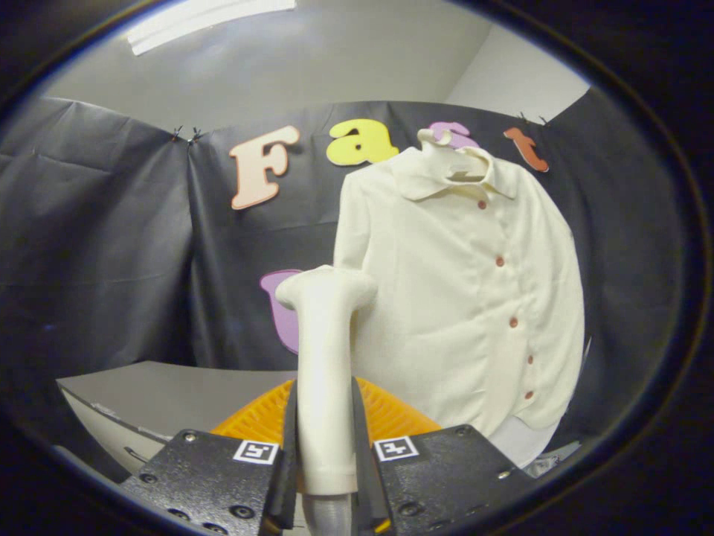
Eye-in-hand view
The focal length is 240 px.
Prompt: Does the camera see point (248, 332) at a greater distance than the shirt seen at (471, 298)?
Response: yes

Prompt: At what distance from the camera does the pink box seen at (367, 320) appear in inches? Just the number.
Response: not in this picture

